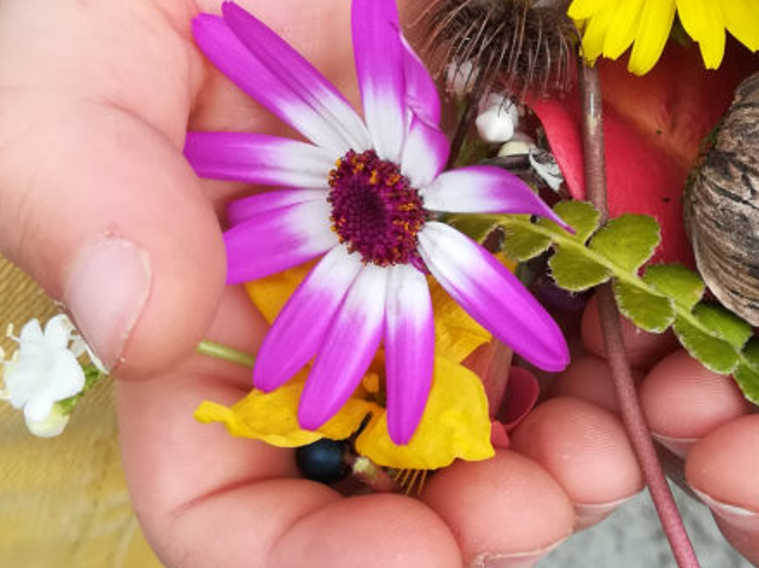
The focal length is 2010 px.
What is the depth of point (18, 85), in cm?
19.0
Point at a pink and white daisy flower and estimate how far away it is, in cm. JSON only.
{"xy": [362, 214], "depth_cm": 21.2}
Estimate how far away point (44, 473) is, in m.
0.268
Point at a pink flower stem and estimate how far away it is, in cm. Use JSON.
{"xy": [618, 351], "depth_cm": 22.3}
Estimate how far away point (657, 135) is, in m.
0.238
